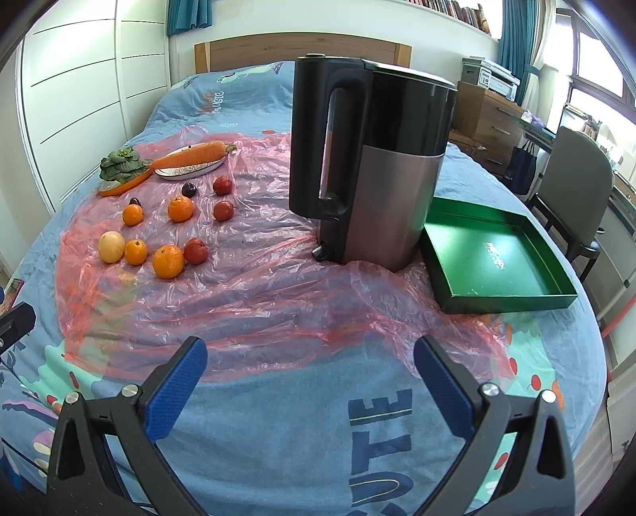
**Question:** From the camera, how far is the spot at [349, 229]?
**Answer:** About 26.8 cm

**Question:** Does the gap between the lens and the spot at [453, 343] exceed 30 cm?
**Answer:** No

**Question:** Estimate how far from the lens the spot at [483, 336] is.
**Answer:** About 21.0 cm

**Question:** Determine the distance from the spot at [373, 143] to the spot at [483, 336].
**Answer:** About 22.8 cm

